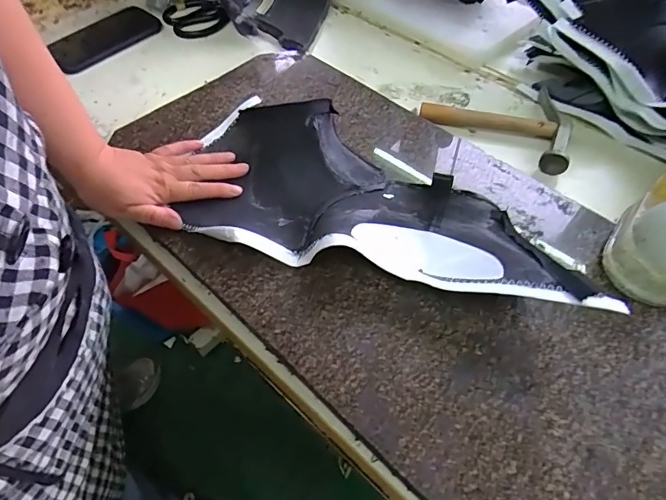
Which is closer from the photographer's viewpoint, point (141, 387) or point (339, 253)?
point (339, 253)

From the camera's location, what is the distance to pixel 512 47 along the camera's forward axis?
2.295 feet

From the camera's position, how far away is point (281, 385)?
396mm

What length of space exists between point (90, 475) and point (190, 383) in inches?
27.08

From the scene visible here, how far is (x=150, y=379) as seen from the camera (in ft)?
3.66

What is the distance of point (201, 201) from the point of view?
46.7 centimetres

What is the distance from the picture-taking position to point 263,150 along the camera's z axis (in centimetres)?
50.1

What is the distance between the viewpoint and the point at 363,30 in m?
0.75

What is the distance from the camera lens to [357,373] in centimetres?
37.2

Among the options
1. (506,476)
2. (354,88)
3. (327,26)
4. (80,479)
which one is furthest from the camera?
(327,26)

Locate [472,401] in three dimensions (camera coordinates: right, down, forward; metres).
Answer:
(0.114, 0.123, 0.359)

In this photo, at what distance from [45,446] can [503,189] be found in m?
0.49

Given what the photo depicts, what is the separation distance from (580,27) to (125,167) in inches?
22.43

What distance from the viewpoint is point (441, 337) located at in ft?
1.29

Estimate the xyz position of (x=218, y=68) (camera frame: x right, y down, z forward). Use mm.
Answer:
(-177, -280, 683)

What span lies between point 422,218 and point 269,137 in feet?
0.64

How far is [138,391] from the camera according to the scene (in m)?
1.08

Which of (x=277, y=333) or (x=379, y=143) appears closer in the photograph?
(x=277, y=333)

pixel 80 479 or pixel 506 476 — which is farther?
pixel 80 479

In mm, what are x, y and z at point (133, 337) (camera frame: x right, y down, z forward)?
(-525, 230, 1159)

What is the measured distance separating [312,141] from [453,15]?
0.45 meters

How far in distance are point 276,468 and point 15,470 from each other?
2.749 feet

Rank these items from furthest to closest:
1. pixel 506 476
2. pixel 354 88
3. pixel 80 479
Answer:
pixel 354 88 > pixel 80 479 > pixel 506 476
